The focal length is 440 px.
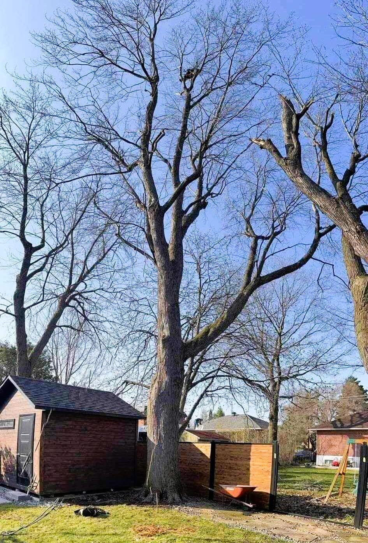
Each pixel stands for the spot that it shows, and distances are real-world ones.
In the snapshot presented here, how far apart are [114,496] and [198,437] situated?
20396 millimetres

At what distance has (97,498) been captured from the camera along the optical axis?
11.1 metres

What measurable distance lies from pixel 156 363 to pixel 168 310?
4.73 feet

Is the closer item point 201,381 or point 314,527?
point 314,527

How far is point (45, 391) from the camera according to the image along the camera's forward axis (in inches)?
501

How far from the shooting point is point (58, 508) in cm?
947

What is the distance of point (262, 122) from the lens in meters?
11.6

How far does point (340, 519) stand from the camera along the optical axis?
9.55 meters

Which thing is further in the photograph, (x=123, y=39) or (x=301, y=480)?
(x=301, y=480)

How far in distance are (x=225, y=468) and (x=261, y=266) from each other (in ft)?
17.4

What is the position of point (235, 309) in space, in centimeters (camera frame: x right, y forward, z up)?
(130, 1113, -96)

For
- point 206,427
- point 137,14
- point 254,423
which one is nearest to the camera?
point 137,14

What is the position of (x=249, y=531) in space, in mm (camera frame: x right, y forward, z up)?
(1124, 7574, -4436)

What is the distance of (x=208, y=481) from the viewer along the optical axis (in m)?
11.7

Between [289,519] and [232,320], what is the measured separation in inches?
176

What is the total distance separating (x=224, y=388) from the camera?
15.6m

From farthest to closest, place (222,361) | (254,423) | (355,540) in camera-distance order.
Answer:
(254,423) > (222,361) > (355,540)

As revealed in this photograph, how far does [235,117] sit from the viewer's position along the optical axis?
11336mm

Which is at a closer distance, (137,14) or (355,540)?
(355,540)

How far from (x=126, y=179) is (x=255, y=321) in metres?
8.11

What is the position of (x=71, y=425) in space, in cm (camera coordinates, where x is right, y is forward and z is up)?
(-303, 1198, -414)

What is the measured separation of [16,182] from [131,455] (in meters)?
10.1

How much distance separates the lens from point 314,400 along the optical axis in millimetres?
30844
